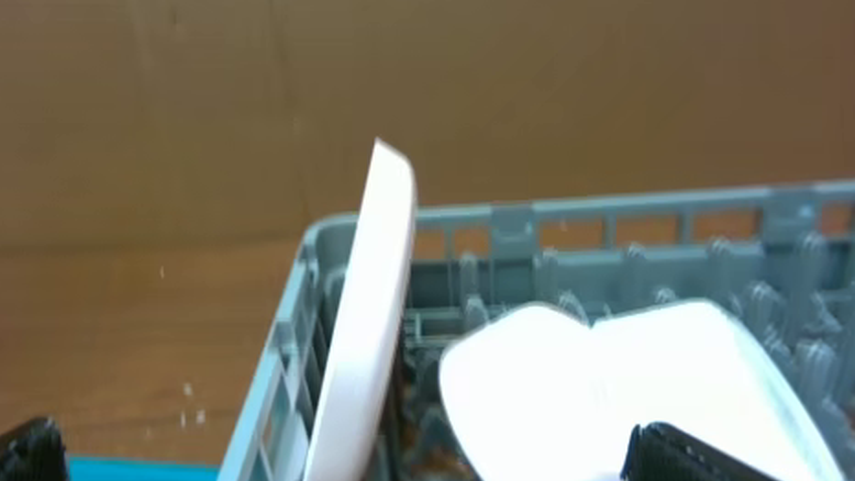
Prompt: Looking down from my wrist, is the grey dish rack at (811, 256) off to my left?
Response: no

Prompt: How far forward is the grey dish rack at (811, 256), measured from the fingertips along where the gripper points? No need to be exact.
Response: around 29 centimeters

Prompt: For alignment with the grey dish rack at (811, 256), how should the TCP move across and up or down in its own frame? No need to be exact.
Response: right: 31 centimeters, down: 11 centimeters

